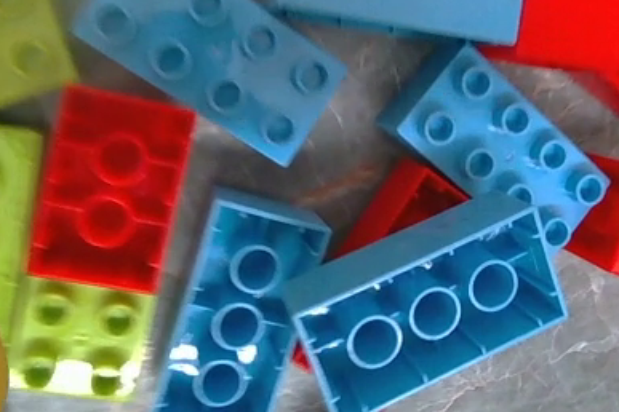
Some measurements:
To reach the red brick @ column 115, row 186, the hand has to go left.
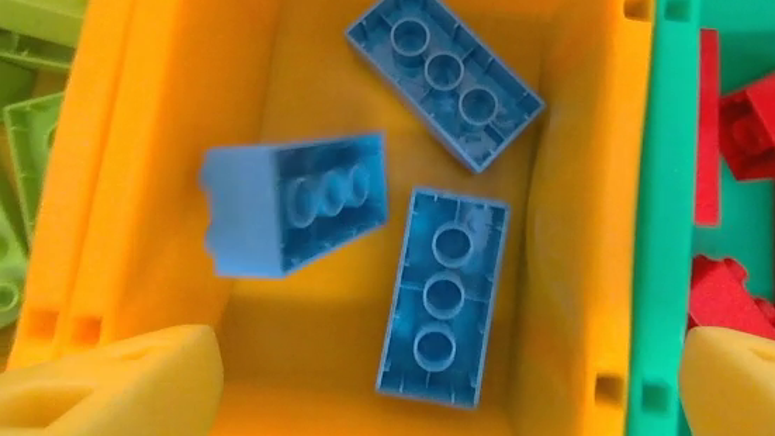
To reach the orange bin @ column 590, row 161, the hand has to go right.
